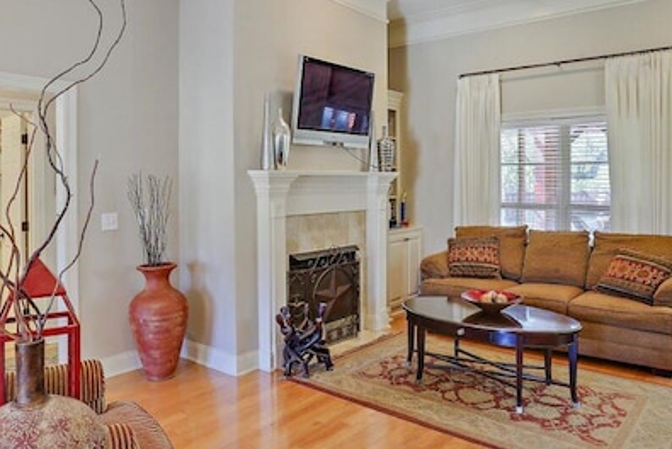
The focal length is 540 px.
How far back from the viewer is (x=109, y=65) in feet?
13.0

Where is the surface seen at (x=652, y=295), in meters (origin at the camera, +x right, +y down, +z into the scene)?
(2.38, 0.52, 4.19)

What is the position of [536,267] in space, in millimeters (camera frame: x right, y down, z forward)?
(1793, 376, 4943)

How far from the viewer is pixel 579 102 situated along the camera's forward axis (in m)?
5.21

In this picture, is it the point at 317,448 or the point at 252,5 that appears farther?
the point at 252,5

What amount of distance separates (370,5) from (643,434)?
161 inches

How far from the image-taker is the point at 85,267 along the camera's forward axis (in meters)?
3.94

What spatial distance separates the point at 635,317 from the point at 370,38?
3.31 metres

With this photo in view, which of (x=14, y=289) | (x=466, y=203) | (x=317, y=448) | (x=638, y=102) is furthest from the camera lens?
(x=466, y=203)

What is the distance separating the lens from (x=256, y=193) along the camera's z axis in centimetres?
420

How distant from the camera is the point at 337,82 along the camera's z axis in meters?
4.65

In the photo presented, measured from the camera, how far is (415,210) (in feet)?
21.1

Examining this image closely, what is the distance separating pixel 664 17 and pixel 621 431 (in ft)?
11.8

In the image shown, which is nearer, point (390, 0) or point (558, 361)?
point (558, 361)

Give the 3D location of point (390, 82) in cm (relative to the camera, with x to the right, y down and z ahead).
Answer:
(66, -174, 654)

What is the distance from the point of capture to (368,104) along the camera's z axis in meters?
5.03

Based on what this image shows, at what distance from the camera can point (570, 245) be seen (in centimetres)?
490

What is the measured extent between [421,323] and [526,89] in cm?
304

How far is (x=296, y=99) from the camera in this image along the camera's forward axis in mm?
4314

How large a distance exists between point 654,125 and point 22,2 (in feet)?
16.5

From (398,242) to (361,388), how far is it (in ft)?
7.75

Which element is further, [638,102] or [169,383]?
[638,102]

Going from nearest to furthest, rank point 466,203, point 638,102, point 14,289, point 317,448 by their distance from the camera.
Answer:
point 14,289
point 317,448
point 638,102
point 466,203
